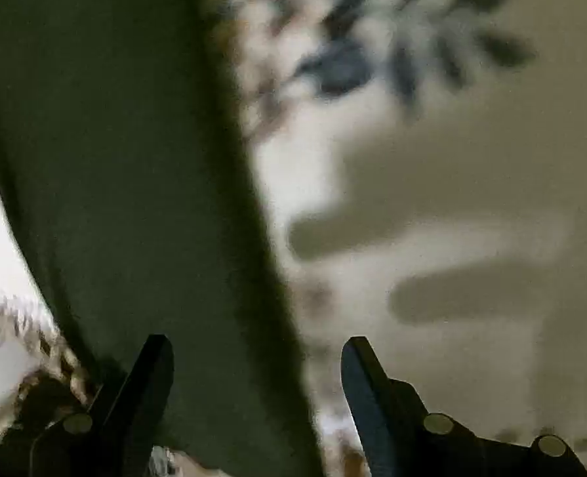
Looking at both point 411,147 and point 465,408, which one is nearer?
point 411,147

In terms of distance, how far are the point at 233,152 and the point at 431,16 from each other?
0.349ft

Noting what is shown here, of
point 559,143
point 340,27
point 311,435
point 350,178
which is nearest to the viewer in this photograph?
point 559,143

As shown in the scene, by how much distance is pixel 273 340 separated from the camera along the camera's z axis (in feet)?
0.735

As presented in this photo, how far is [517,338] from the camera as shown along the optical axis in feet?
0.489

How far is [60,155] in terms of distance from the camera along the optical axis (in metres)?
0.242

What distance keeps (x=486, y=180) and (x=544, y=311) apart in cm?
5.9

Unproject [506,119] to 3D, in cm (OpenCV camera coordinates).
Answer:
(7.6, -4.1, 12.3)

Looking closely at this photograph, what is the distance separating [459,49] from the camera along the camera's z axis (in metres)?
0.121

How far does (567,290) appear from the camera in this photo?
130 mm

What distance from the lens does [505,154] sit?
0.128 meters

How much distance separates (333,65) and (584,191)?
0.350 feet

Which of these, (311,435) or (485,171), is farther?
(311,435)

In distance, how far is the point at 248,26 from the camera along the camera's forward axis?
0.157 m

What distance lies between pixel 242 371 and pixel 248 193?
0.119m

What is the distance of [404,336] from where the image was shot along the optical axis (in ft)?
0.592

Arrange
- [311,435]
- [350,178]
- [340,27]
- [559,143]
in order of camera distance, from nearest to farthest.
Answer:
[559,143] → [340,27] → [350,178] → [311,435]

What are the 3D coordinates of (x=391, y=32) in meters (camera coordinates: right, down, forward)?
(0.037, -0.075, 0.130)

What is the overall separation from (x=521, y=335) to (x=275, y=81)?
0.494 ft

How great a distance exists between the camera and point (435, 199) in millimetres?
149

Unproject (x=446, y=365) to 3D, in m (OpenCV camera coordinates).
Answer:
(0.073, 0.059, 0.174)

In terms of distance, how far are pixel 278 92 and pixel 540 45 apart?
0.354ft

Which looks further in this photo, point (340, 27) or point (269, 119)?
point (269, 119)
